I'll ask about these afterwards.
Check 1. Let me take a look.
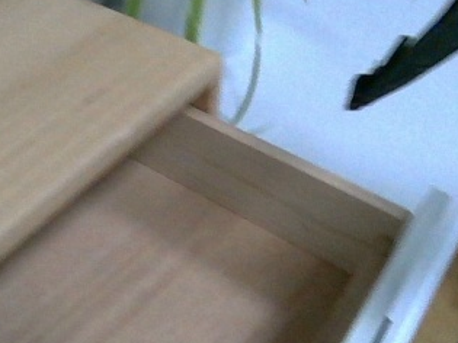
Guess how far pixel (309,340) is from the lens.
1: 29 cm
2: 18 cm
1
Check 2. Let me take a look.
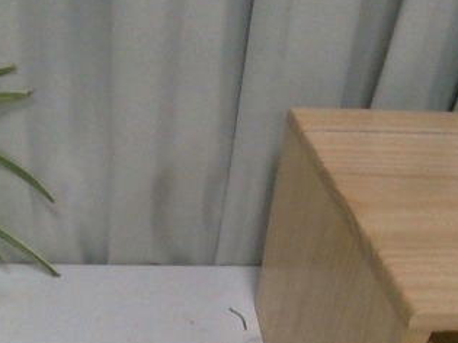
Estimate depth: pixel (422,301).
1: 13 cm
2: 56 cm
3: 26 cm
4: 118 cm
3
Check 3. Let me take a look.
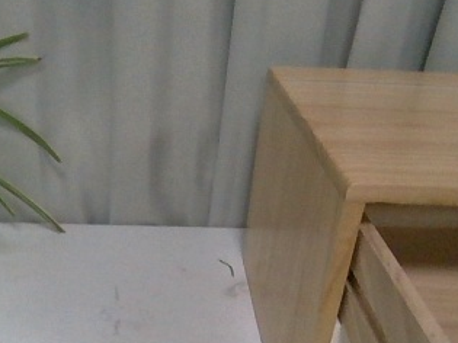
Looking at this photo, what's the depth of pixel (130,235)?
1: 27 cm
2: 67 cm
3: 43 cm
2
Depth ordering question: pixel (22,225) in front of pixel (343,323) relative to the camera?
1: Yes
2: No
2
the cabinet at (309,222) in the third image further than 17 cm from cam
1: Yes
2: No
1
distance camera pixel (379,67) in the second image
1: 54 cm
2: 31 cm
1
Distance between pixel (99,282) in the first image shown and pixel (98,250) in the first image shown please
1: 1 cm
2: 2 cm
2
